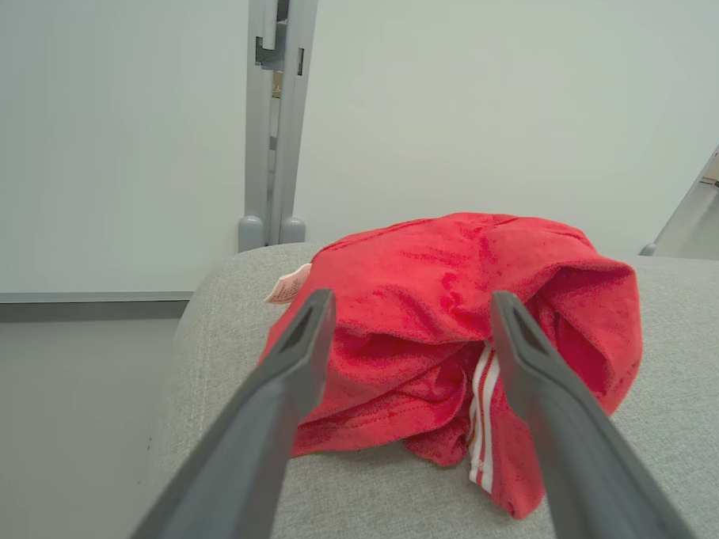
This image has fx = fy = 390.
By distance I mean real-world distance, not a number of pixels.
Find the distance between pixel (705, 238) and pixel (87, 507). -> Best guess: 2840 millimetres.
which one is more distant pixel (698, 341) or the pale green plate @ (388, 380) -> I don't see any pale green plate in this image.
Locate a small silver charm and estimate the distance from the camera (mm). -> I can't find the small silver charm in this picture.
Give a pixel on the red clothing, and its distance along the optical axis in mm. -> (447, 319), 180 millimetres
